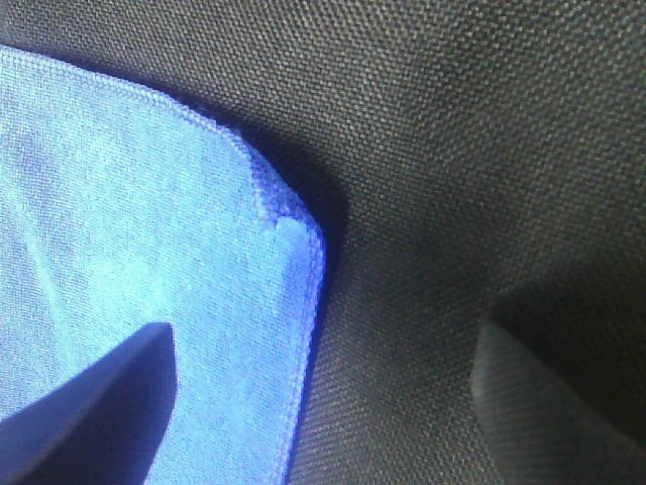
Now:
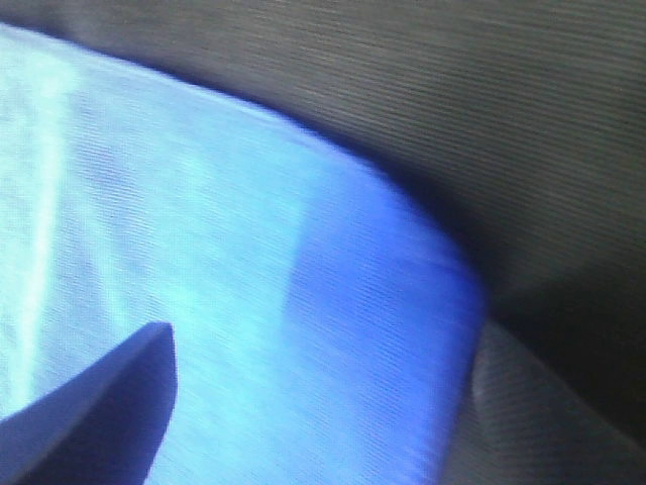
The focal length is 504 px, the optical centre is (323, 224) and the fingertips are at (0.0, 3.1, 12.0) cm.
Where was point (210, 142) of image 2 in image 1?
[115, 124]
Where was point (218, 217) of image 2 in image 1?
[126, 192]
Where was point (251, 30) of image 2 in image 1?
[152, 21]
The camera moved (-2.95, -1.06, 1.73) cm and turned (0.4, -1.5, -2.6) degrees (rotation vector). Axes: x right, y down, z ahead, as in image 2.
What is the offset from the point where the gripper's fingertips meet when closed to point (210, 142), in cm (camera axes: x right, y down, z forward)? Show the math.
In image 1: (115, 124)
Lens distortion: small
Corrected for the turn = (115, 124) rotated by (-0.4, 1.5, 2.6) degrees = (135, 120)
Disparity in x = 135 - 210 = -75 px
Pixels from centre = 135 - 323 = -188 px
Depth = (focal length * move right - pixels from centre * move ahead) / disparity = (504 * (-2.95) - (-188) * 1.73) / (-75) = (-1486.8 - (-325.24)) / (-75) = -1161.56 / (-75) = 15.5 cm
Right of the camera = (x - centre x) * depth / focal length = (210 - 323) * 15.5 / 504 = -3.5 cm
Down from the camera = (y - centre y) * depth / focal length = (142 - 224) * 15.5 / 504 = -2.5 cm
Offset = (right, down, depth) - fingertips = (-3.5, -2.5, 15.5) - (0.0, 3.1, 12.0) = (-3.5, -5.6, 3.5) cm
Would the fingertips close on that exact spot? no
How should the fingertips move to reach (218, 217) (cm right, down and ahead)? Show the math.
In image 1: (126, 192)
Lens distortion: small
Corrected for the turn = (126, 192) rotated by (-0.4, 1.5, 2.6) degrees = (143, 187)
Disparity in x = 143 - 218 = -75 px
Pixels from centre = 143 - 323 = -180 px
Depth = (focal length * move right - pixels from centre * move ahead) / disparity = (504 * (-2.95) - (-180) * 1.73) / (-75) = (-1486.8 - (-311.4)) / (-75) = -1175.4 / (-75) = 15.7 cm
Right of the camera = (x - centre x) * depth / focal length = (218 - 323) * 15.7 / 504 = -3.3 cm
Down from the camera = (y - centre y) * depth / focal length = (217 - 224) * 15.7 / 504 = -0.2 cm
Offset = (right, down, depth) - fingertips = (-3.3, -0.2, 15.7) - (0.0, 3.1, 12.0) = (-3.3, -3.3, 3.7) cm
Would the fingertips close on that exact spot? no
